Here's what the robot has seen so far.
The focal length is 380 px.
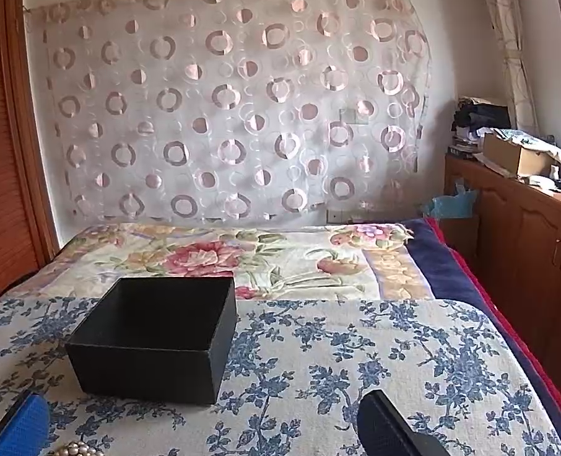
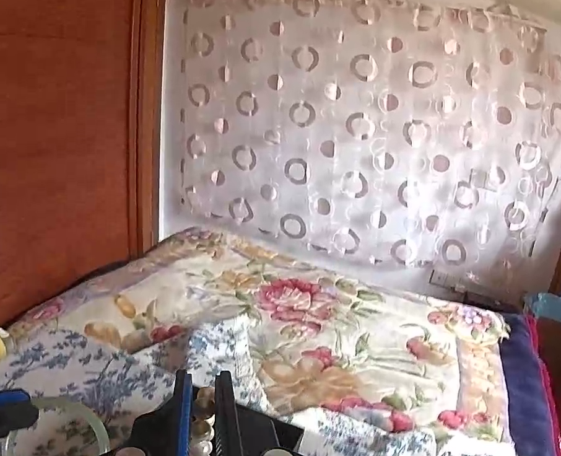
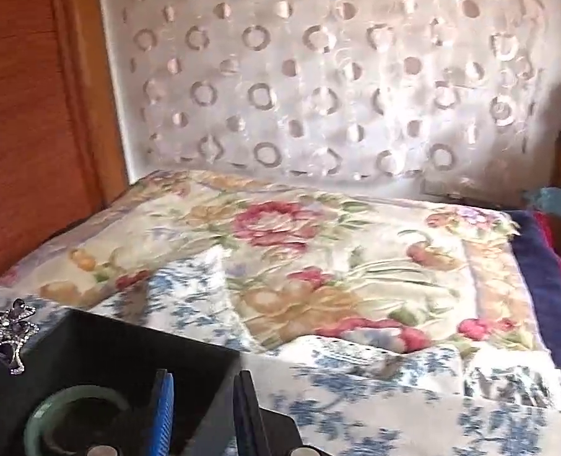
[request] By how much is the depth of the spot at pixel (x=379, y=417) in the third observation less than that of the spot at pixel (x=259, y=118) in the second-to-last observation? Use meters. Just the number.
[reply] 1.93
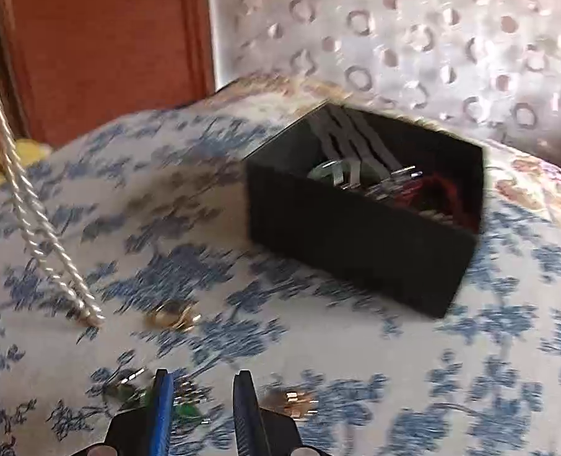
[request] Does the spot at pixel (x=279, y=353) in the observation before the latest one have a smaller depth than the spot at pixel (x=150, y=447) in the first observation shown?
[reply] no
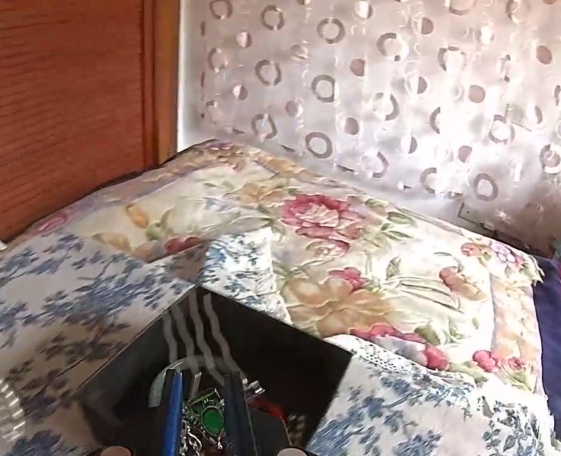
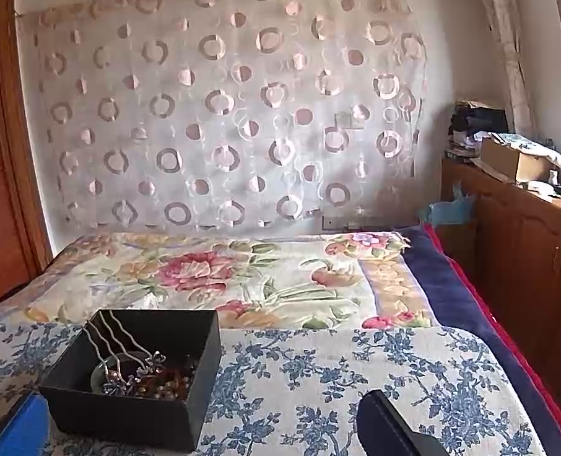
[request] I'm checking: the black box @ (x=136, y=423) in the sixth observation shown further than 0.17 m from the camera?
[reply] yes
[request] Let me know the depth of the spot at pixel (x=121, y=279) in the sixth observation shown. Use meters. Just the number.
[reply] 1.20
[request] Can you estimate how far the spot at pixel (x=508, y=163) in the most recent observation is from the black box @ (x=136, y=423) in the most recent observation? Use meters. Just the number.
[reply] 1.79
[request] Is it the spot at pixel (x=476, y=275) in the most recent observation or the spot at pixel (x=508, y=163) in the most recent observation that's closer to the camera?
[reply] spot at pixel (x=508, y=163) in the most recent observation
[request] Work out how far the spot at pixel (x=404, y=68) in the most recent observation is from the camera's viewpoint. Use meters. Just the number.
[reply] 1.99
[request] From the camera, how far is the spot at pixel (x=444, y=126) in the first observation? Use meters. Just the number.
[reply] 2.12
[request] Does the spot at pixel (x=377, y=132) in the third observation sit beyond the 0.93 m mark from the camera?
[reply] yes
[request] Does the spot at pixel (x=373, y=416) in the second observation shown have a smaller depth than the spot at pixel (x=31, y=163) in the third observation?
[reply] yes
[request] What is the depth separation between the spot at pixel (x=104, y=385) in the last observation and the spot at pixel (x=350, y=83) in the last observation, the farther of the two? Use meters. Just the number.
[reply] 1.73
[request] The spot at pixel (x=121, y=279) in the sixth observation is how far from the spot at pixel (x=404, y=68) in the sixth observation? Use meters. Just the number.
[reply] 1.85
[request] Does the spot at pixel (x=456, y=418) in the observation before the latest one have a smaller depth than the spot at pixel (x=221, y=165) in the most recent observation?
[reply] yes
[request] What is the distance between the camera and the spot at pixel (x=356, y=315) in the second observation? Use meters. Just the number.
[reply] 1.20
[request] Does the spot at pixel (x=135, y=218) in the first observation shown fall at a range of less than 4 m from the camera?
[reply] yes
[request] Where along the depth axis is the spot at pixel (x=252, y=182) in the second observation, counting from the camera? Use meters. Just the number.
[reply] 2.25
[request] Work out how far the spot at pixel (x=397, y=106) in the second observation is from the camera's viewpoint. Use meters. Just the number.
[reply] 1.90
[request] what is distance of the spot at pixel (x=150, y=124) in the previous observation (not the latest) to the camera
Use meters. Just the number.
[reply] 1.31
